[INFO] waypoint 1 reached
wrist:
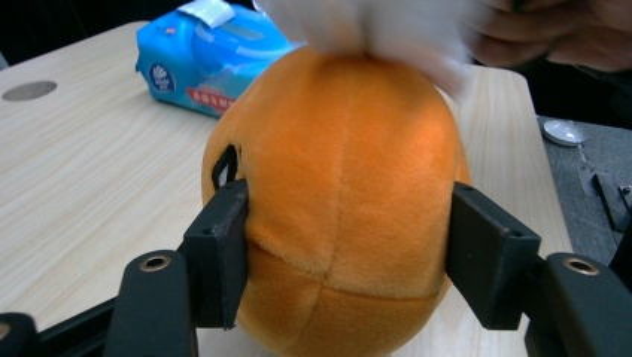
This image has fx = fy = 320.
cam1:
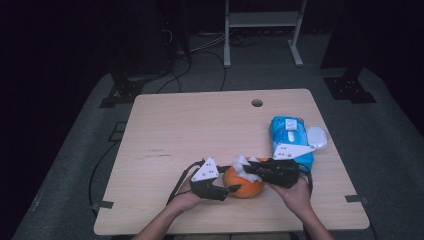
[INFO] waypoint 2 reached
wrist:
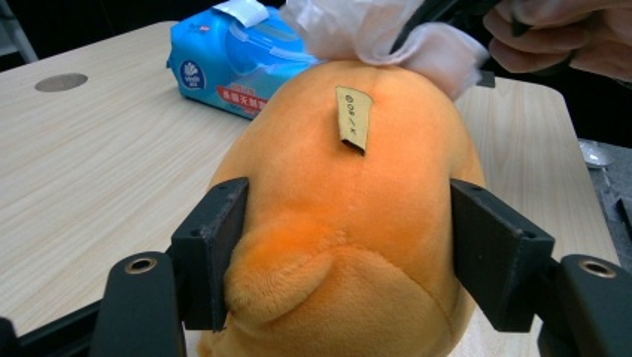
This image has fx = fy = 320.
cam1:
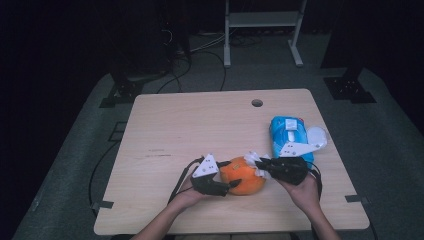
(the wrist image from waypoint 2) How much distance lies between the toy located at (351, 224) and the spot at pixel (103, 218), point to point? 19.8 cm
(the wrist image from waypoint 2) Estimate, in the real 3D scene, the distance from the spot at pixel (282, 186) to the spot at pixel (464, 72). 9.3 cm
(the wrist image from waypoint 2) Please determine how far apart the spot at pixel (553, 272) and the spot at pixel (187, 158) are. 24.6 cm
